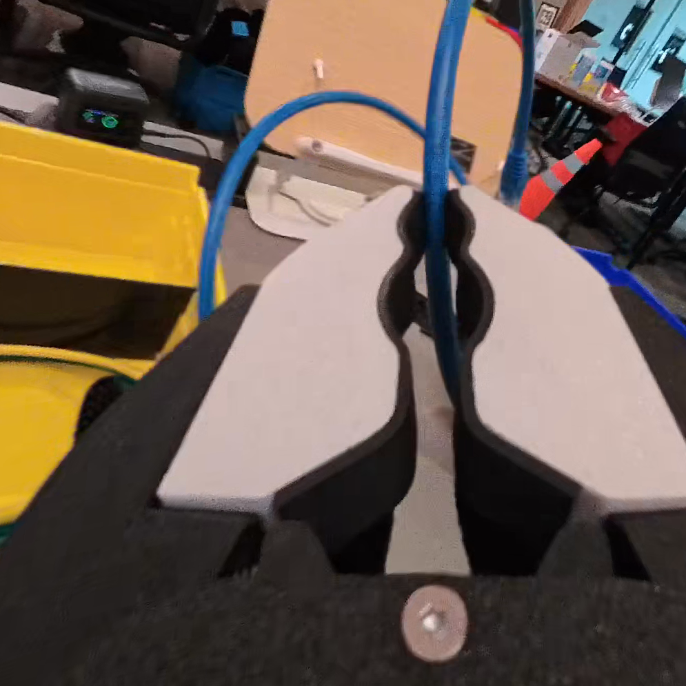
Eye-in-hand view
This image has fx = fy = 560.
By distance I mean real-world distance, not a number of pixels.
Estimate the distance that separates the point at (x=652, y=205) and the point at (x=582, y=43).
1159 mm.

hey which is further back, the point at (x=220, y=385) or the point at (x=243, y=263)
The point at (x=243, y=263).

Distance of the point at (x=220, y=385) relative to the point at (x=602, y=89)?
3747 mm.

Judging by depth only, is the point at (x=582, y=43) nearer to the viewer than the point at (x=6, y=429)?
No.

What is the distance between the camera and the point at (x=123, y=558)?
68 mm.

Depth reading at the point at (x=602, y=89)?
3022 mm.

